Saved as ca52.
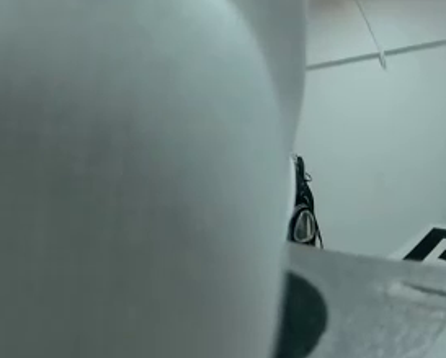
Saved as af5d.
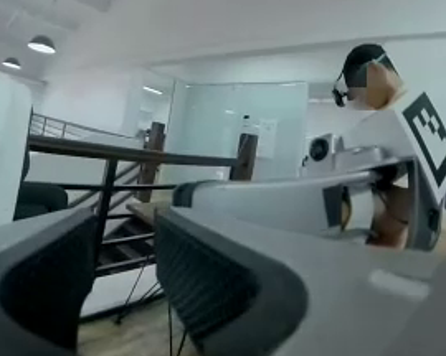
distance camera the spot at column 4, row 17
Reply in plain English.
It's roughly 3.34 m from the lens.
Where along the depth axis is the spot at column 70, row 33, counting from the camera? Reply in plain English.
The camera is 4.59 m from the spot at column 70, row 33.
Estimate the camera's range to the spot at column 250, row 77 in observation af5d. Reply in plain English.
It's roughly 4.70 m from the lens.
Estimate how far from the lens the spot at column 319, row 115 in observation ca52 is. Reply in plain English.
Looks like 2.35 m.
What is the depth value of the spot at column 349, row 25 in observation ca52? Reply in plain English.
Estimated at 2.23 m.
